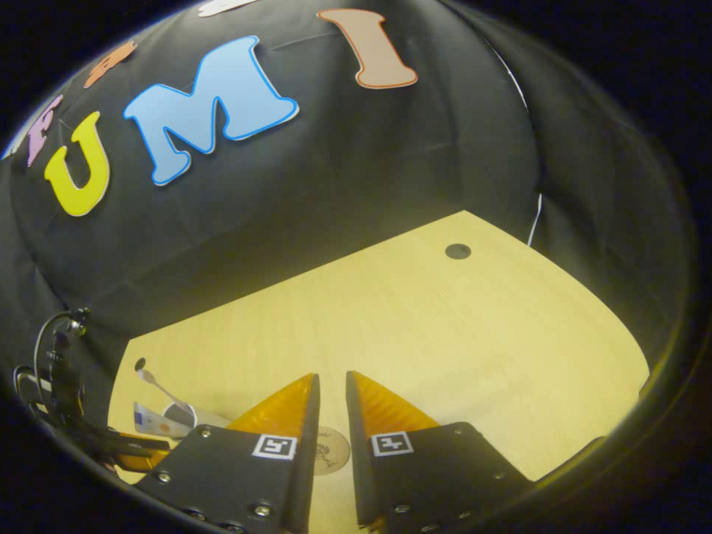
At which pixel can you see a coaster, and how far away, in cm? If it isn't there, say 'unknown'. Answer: (330, 449), 17.9 centimetres
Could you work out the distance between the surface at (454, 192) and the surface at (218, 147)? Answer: 49.7 centimetres
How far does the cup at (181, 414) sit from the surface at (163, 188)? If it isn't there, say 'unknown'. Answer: 45.9 centimetres
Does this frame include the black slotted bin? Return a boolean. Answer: false
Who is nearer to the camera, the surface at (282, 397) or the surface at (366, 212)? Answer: the surface at (282, 397)
